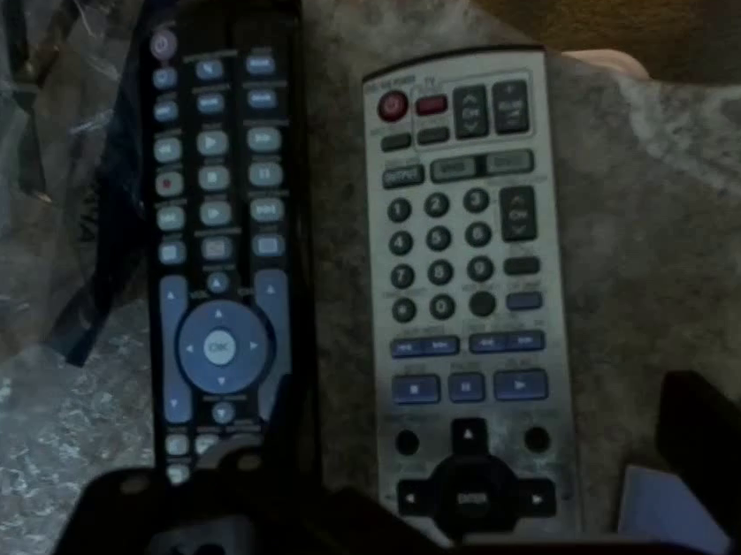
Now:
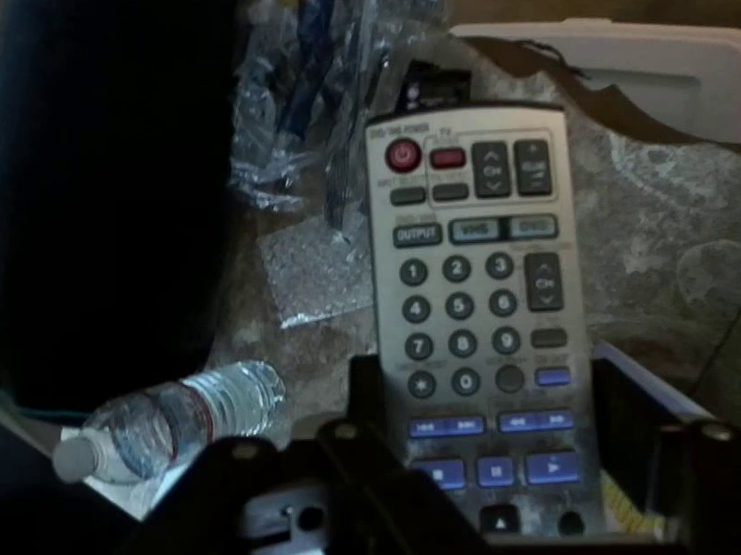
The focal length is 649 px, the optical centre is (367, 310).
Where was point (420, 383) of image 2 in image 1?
moved
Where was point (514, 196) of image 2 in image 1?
moved
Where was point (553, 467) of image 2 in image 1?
moved
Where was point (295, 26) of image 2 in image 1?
out of view
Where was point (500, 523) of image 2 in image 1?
moved
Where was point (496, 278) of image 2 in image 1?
moved
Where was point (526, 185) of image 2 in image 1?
moved
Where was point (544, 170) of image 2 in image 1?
moved
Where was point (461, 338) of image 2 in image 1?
moved
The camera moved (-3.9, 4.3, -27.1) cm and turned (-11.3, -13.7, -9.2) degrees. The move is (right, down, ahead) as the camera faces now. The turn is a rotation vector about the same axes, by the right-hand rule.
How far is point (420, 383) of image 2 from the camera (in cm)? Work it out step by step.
In image 1: it moved, so can't triangulate
Depth ≈ 15.0 cm
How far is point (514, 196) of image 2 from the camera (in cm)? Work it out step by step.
In image 1: it moved, so can't triangulate
Depth ≈ 15.3 cm
